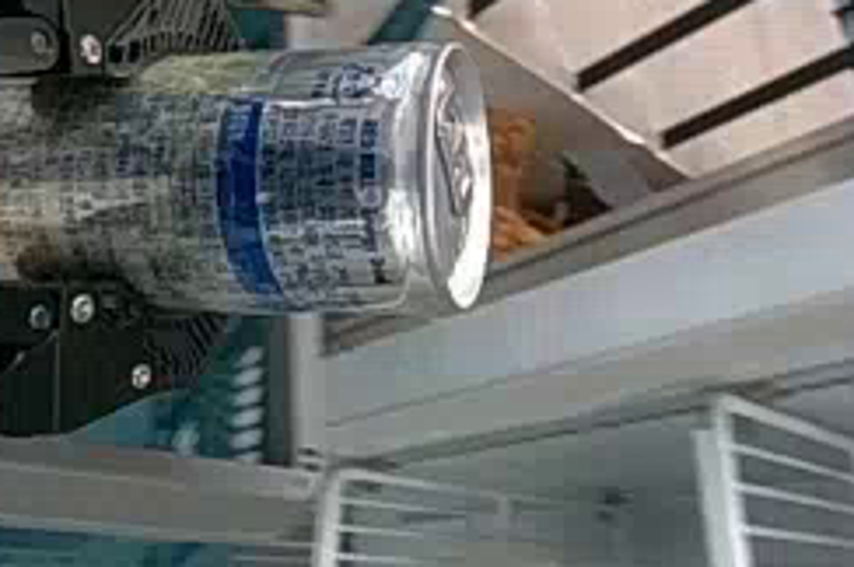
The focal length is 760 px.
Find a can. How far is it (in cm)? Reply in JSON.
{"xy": [257, 183], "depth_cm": 13.6}
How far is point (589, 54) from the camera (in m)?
1.538
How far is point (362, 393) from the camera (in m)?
0.421
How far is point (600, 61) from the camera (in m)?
1.449
